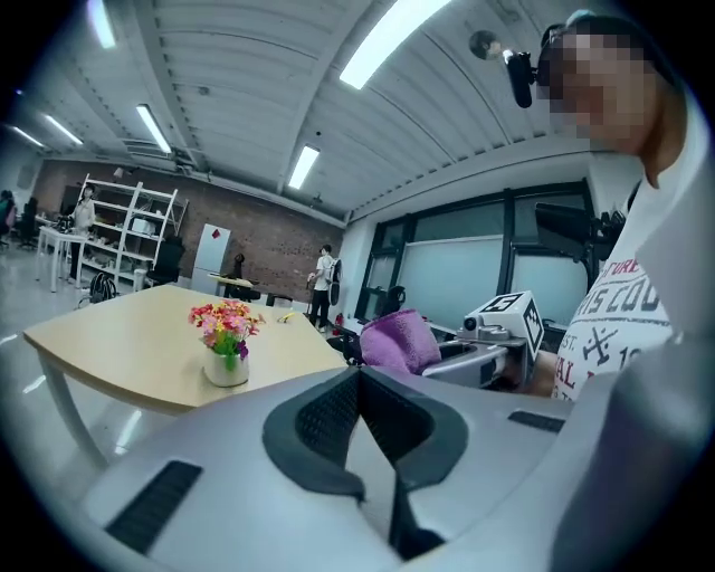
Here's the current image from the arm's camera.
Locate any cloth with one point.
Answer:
(397, 342)
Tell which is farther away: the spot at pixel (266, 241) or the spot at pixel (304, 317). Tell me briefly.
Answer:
The farther one is the spot at pixel (266, 241).
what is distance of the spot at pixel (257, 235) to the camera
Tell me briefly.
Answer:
The depth is 3.5m.
